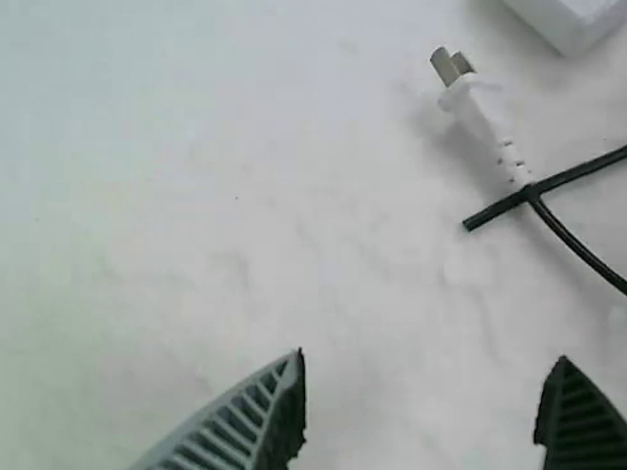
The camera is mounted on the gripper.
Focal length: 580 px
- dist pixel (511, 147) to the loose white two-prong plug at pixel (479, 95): 2.0 centimeters.
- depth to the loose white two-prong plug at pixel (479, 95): 19.2 centimeters.
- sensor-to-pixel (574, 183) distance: 18.6 centimeters.
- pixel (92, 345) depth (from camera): 21.2 centimeters.
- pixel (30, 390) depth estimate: 21.3 centimeters.
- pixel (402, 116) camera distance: 20.9 centimeters.
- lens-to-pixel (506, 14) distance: 21.1 centimeters.
